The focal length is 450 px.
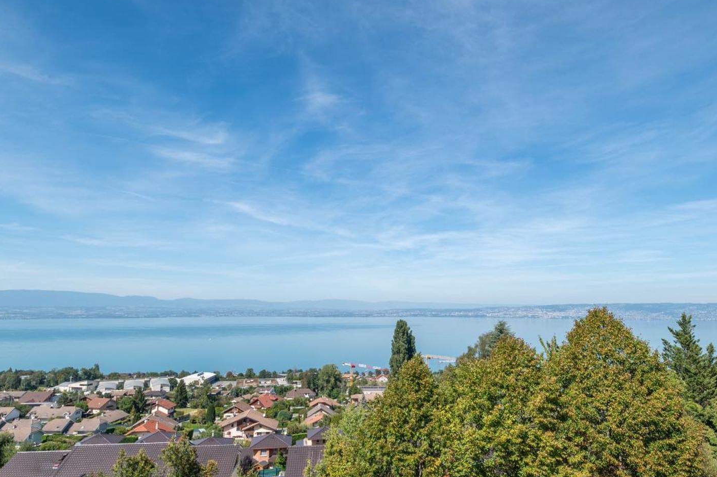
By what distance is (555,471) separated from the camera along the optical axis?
992 centimetres

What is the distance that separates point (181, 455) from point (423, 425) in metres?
9.56

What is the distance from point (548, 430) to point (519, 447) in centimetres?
84

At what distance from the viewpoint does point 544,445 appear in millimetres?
9869

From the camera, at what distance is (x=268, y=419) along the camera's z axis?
4652 centimetres

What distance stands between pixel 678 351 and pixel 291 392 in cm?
5291

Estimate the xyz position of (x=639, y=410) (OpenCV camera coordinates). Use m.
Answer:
(6.67, 4.13, 10.33)

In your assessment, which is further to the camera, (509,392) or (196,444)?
(196,444)

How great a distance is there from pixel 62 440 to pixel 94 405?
2085 cm

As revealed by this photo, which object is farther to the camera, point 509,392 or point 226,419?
point 226,419

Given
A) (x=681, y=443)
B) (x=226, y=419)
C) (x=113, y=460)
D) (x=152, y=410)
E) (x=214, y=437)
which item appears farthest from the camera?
(x=152, y=410)

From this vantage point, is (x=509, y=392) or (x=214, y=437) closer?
(x=509, y=392)

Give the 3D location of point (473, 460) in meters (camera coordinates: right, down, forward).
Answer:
(2.61, 5.06, 10.01)

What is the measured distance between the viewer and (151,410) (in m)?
58.0

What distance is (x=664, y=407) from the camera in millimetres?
10514

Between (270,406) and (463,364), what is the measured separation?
46288mm

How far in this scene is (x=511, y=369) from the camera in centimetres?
1111

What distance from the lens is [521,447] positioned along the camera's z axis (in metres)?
9.98

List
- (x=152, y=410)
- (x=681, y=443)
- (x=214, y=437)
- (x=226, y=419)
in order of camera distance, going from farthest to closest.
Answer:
(x=152, y=410) > (x=226, y=419) > (x=214, y=437) > (x=681, y=443)

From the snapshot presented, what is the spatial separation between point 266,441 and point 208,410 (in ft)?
54.1

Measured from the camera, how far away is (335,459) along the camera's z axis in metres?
13.4

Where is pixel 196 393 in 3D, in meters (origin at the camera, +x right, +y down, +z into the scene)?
(-23.98, 23.59, 68.49)

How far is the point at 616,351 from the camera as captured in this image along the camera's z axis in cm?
1161
